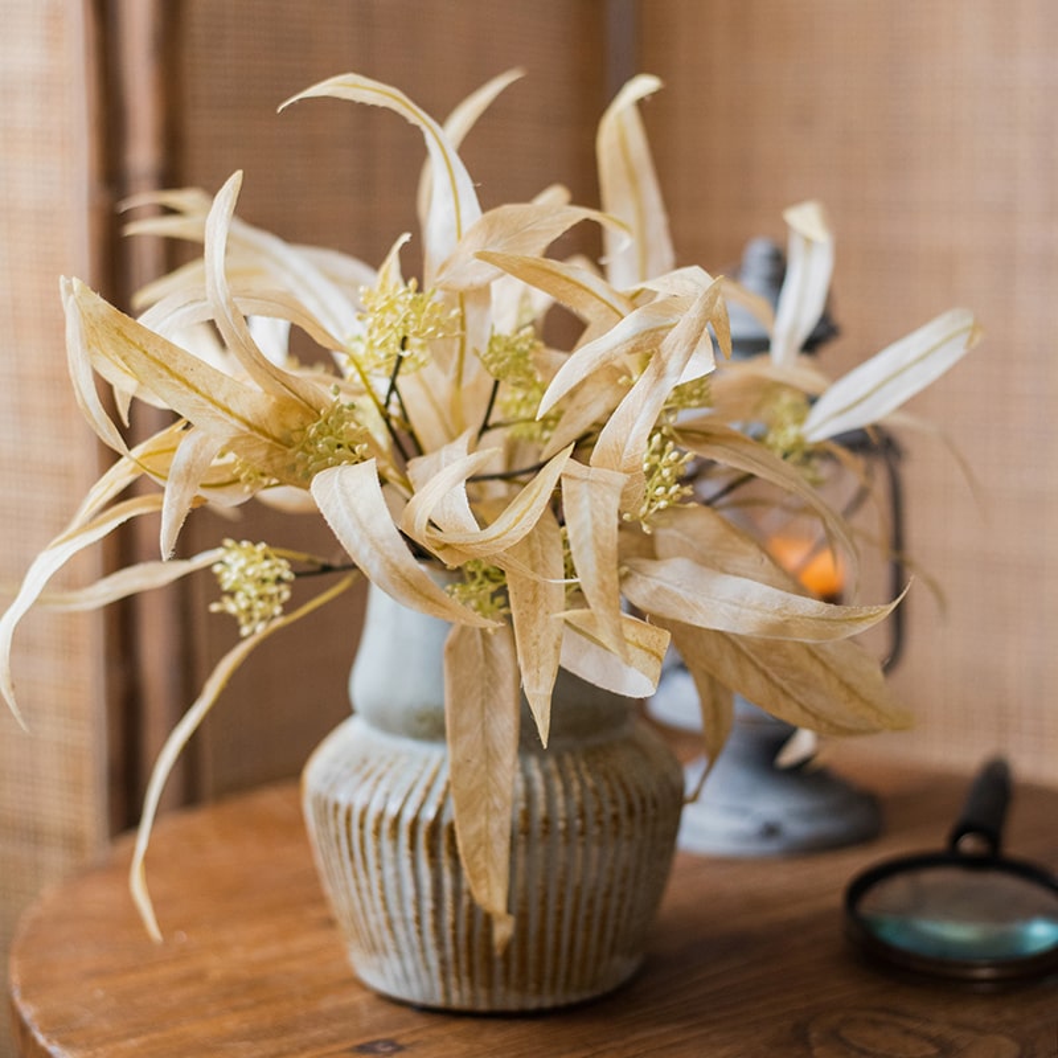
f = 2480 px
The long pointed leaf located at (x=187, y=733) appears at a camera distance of 1.07m.
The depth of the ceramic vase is 1.04m.
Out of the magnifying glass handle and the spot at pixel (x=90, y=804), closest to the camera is the magnifying glass handle.
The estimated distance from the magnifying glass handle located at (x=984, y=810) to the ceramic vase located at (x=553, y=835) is 0.28m.
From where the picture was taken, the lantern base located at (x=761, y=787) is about 1.32m away.
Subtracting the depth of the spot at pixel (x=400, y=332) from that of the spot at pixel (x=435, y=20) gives 0.68m.
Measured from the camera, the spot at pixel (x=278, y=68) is 1.53m away.
